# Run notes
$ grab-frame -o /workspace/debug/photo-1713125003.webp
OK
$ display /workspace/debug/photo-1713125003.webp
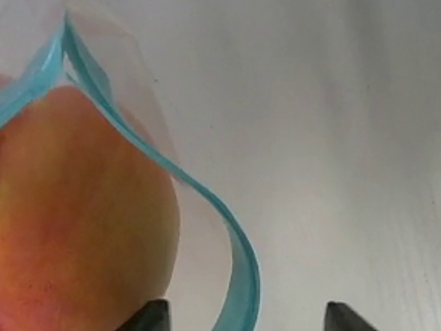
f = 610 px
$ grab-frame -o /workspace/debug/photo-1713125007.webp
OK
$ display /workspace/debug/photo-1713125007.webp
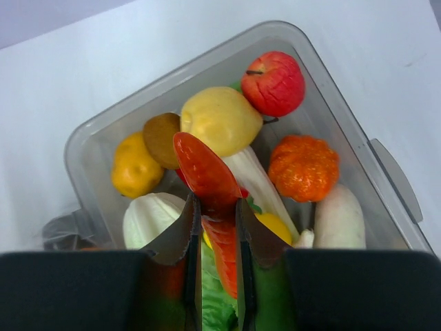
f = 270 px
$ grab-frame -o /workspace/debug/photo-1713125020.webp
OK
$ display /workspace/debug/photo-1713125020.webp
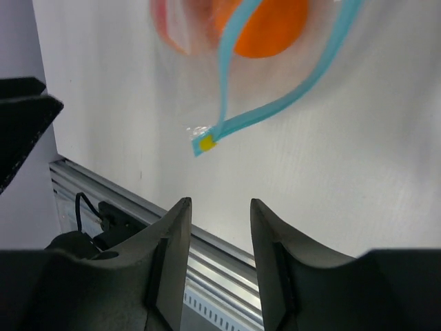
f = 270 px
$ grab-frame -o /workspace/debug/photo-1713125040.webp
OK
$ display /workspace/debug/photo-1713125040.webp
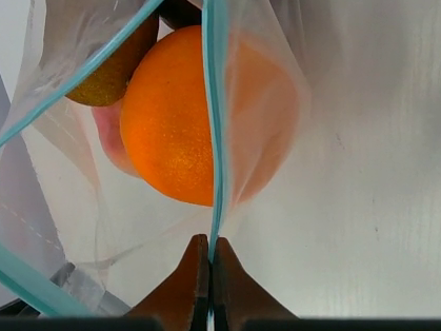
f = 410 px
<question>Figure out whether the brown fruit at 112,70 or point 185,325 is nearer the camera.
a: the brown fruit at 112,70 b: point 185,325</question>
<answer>b</answer>
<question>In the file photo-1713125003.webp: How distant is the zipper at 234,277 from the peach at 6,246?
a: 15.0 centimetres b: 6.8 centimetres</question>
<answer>a</answer>
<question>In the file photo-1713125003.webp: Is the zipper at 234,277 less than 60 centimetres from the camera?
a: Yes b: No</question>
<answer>a</answer>
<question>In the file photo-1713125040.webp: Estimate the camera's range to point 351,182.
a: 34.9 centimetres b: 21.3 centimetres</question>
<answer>b</answer>
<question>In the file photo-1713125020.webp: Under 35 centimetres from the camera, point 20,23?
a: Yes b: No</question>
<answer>b</answer>
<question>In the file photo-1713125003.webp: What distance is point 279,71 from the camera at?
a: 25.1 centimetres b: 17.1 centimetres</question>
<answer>a</answer>
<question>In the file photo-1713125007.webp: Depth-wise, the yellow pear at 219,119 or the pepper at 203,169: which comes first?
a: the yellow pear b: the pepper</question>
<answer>b</answer>
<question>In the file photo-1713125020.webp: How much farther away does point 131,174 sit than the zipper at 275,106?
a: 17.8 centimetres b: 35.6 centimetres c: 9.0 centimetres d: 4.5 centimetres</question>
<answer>a</answer>
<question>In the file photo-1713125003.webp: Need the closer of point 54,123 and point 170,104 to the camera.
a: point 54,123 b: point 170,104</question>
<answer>a</answer>
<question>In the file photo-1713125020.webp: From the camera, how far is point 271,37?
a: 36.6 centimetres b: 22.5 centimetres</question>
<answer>b</answer>
